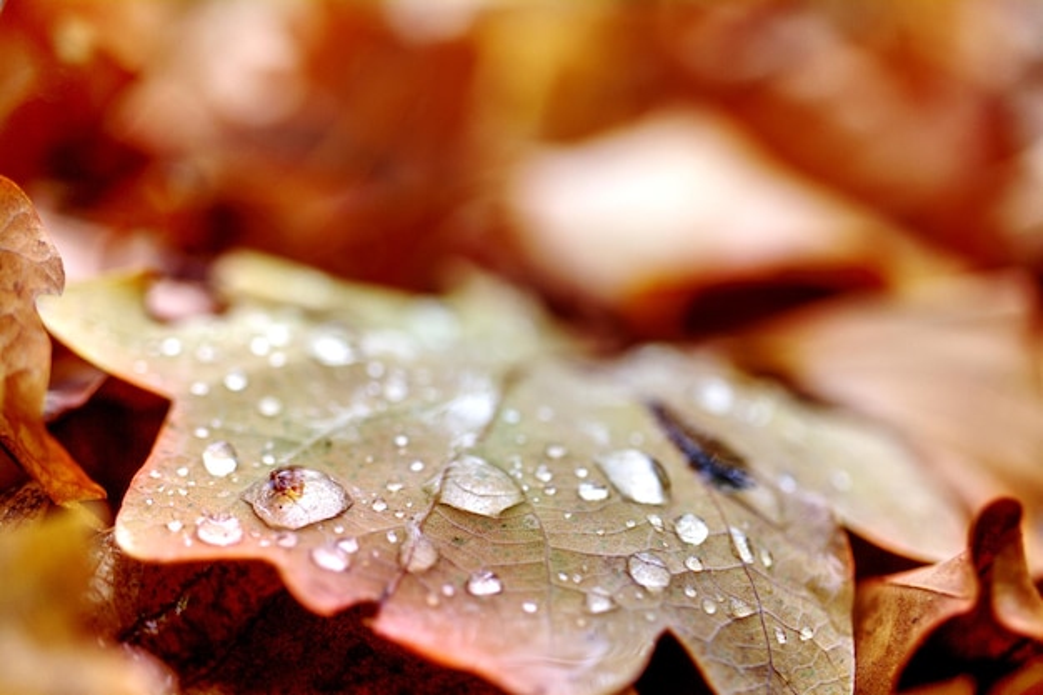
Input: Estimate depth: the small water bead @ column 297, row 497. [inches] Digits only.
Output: 3.3
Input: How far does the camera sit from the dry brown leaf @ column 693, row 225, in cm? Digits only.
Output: 16.2
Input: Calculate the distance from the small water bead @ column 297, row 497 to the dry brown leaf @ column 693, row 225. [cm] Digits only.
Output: 8.8
